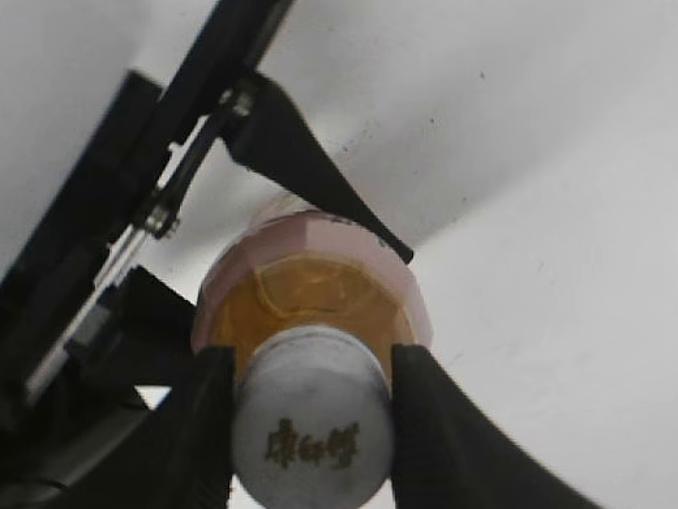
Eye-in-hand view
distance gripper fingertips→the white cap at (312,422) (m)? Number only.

0.016

